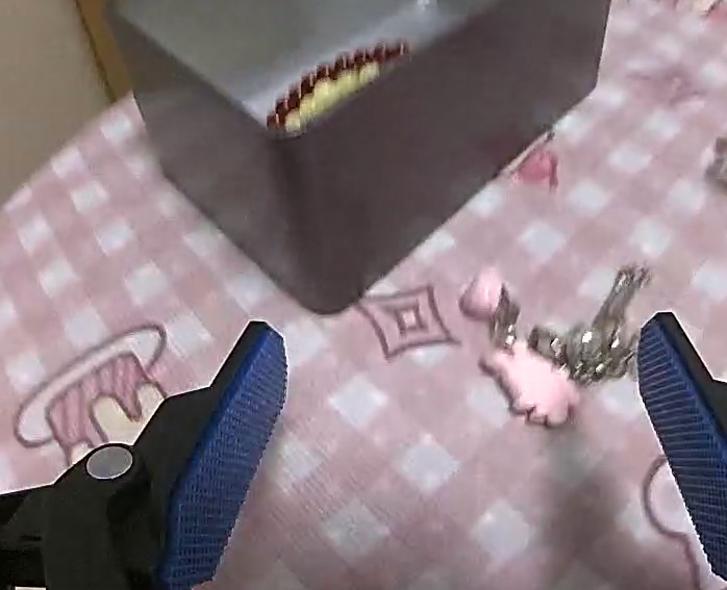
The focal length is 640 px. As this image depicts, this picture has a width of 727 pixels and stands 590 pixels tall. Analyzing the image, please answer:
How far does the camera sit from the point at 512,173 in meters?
0.20

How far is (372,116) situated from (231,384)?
7.0 centimetres

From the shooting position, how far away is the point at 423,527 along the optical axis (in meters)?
0.15

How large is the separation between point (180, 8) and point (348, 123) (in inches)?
3.62

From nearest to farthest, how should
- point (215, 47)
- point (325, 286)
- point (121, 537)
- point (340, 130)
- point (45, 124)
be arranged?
point (121, 537) → point (340, 130) → point (325, 286) → point (215, 47) → point (45, 124)

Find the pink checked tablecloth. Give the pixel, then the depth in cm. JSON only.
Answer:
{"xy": [468, 576], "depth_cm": 13.8}

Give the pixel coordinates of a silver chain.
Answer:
(551, 363)

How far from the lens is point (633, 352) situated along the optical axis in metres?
0.16

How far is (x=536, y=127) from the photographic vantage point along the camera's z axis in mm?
205

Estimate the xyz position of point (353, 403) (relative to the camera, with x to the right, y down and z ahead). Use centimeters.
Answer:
(-0.3, 2.8, 16.6)

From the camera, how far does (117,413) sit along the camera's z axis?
16.9 centimetres

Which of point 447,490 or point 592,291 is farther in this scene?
point 592,291

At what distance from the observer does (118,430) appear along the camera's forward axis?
16.6 centimetres

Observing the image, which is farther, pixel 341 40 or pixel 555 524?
pixel 341 40

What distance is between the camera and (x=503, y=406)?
0.527 feet

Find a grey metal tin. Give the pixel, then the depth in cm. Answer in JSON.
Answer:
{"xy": [364, 129], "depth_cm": 14.0}

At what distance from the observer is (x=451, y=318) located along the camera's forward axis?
0.579ft

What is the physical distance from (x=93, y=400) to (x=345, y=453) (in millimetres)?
73

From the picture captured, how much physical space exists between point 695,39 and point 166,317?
0.786ft

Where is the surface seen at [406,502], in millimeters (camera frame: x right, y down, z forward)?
(9, 50, 150)
